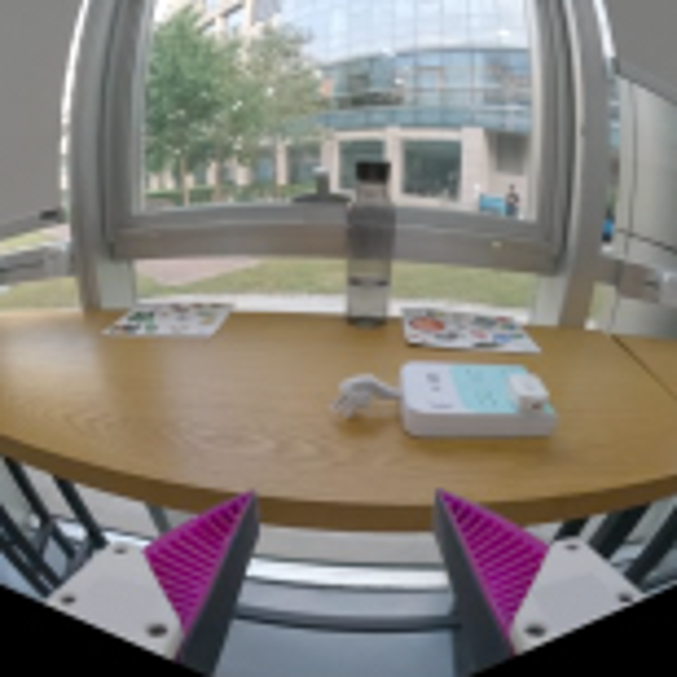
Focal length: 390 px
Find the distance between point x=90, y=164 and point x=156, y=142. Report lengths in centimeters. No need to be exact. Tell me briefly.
They're about 15 centimeters apart.
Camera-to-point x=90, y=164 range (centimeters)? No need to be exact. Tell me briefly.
It's 58 centimeters away.
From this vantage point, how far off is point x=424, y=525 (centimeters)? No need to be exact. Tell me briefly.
Estimated at 28 centimeters.
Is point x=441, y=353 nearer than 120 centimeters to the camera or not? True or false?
true
